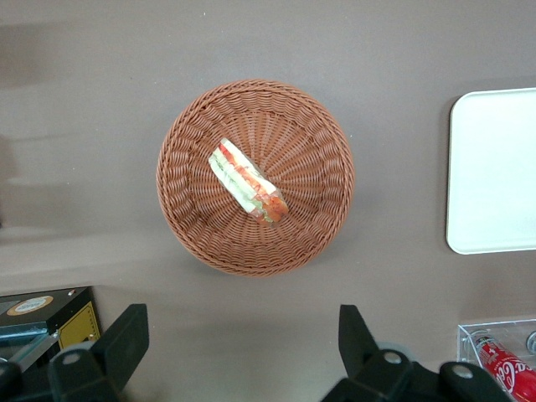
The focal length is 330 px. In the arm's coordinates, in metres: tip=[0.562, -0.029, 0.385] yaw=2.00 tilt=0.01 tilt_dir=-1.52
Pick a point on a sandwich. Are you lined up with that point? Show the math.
Sandwich: at (246, 182)
Where the gripper would land: (262, 213)
Error right in the image ≈ -0.020 m
Error up in the image ≈ 0.038 m
Image right, in the arm's axes = (cos(yaw), sin(yaw)) = (cos(2.00), sin(2.00)) = (-0.416, 0.909)
Image up, in the arm's axes = (-sin(yaw), cos(yaw)) = (-0.909, -0.416)
Move = error right × image right + error up × image up = -0.020 × (-0.416, 0.909) + 0.038 × (-0.909, -0.416) = (-0.026, -0.034) m
New position = tip + move = (0.562, -0.029) + (-0.026, -0.034) = (0.536, -0.063) m
Distance to move = √((-0.026)² + (-0.034)²) = 0.043 m
Lined up (within 0.02 m)? 0.043 ≥ 0.02, so no
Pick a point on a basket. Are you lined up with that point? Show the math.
Basket: at (183, 202)
Where the gripper would land: (262, 213)
Error right in the image ≈ -0.127 m
Error up in the image ≈ 0.002 m
Image right, in the arm's axes = (cos(yaw), sin(yaw)) = (cos(2.00), sin(2.00)) = (-0.416, 0.909)
Image up, in the arm's axes = (-sin(yaw), cos(yaw)) = (-0.909, -0.416)
Move = error right × image right + error up × image up = -0.127 × (-0.416, 0.909) + 0.002 × (-0.909, -0.416) = (0.051, -0.116) m
New position = tip + move = (0.562, -0.029) + (0.051, -0.116) = (0.613, -0.145) m
Distance to move = √(0.051² + (-0.116)²) = 0.127 m
Lined up (within 0.02 m)? 0.127 ≥ 0.02, so no
